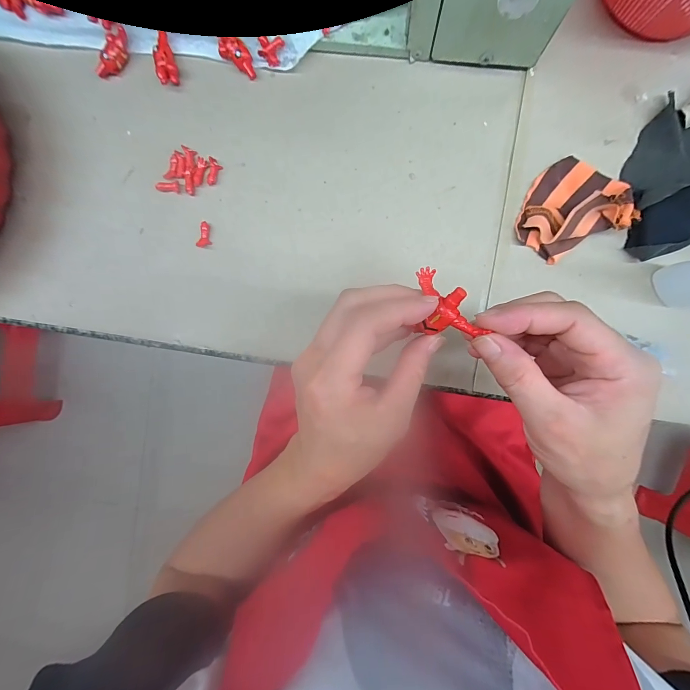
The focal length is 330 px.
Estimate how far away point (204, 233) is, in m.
0.288
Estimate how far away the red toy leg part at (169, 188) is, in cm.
28.9
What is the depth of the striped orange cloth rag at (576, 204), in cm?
26.2
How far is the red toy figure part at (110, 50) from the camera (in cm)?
28.6
